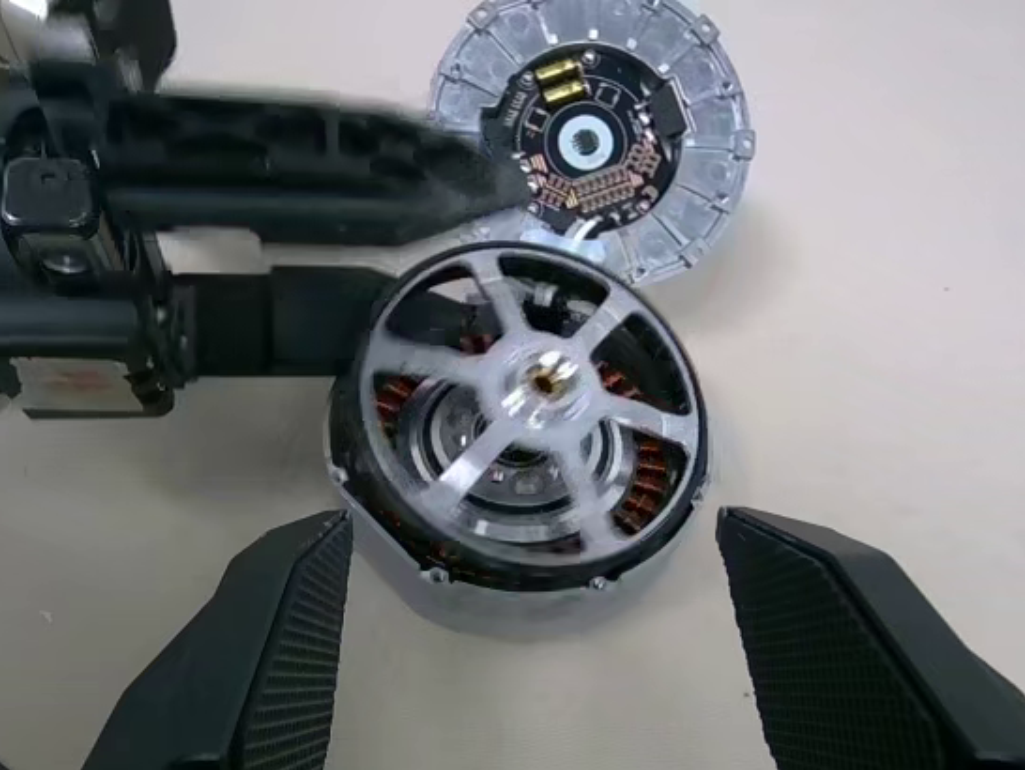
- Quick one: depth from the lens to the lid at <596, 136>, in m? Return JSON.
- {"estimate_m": 0.204}
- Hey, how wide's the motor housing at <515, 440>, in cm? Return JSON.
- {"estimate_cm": 8.0}
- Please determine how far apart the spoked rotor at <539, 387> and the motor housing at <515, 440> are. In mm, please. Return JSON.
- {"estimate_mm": 12}
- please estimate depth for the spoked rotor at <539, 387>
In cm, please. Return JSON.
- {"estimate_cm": 14.9}
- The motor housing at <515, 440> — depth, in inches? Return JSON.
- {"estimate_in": 5.8}
